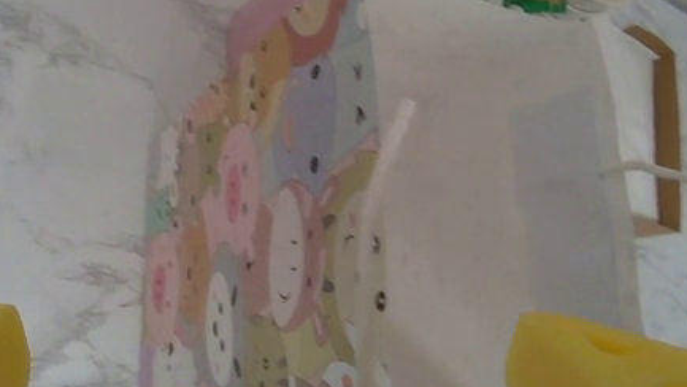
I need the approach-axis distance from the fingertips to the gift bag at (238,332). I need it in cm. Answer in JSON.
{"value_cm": 12.0}

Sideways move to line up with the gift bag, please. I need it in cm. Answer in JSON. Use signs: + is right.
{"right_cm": -1.3}

